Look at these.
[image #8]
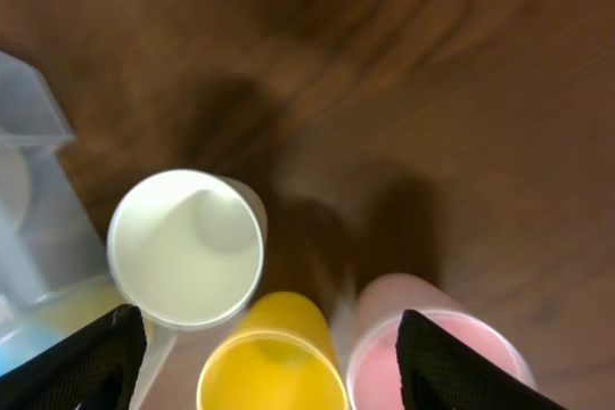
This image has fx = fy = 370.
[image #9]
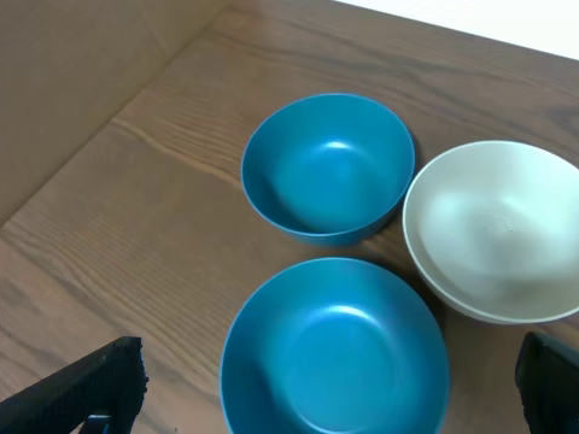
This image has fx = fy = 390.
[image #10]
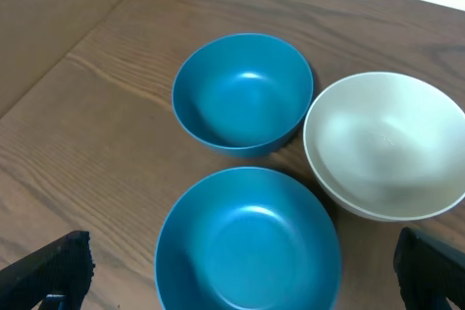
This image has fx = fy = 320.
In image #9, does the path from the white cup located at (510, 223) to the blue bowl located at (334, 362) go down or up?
down
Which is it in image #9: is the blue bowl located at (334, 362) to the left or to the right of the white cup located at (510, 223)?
left
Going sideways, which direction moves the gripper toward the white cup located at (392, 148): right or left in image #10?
right
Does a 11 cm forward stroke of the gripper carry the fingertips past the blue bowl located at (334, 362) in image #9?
no
